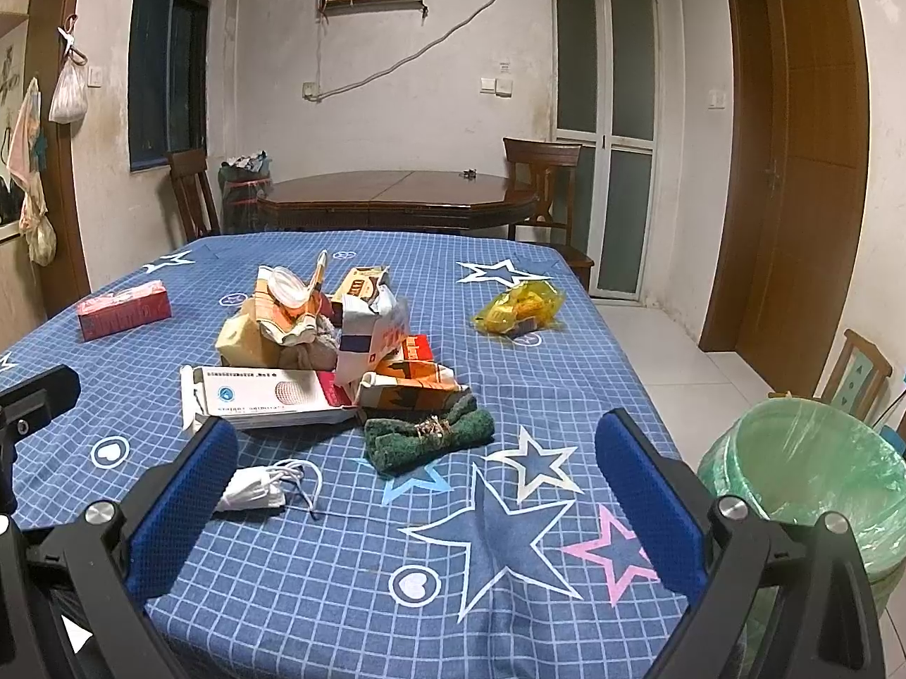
### Which way does the blue checked cloth seen at (479,599) need to move relative to the camera to reach the yellow wrapper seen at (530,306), farther or closer?
Farther

### With an aperture of 0.076 metres, is the gripper wide enough for the yellow wrapper?
Yes

### The yellow wrapper remains still. In the picture, must the blue checked cloth seen at (479,599) travel down or up to get to it?
Up

